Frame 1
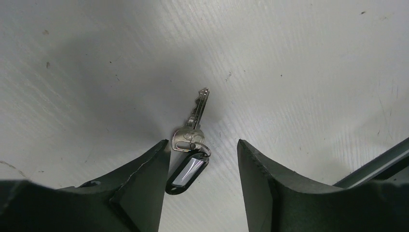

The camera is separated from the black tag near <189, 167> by 6.7 inches.
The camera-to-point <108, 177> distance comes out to 3.2 inches.
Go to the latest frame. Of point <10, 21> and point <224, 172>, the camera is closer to point <10, 21>.
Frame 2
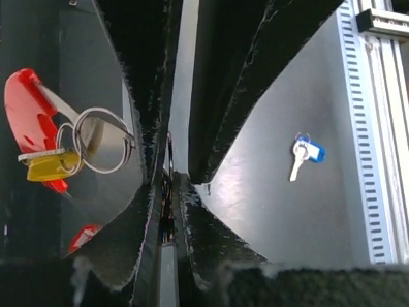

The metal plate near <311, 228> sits 22.6 inches from the camera.
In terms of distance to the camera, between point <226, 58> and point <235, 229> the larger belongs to point <235, 229>.
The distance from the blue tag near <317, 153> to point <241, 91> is 20.2 inches.
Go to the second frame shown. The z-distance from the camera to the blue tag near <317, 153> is 23.5 inches.
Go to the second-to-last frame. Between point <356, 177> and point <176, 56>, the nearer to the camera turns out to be point <176, 56>.
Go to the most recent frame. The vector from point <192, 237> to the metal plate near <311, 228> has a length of 20.0 inches.
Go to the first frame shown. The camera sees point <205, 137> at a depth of 6.5 inches.
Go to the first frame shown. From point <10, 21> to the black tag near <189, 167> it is 5.4 inches.
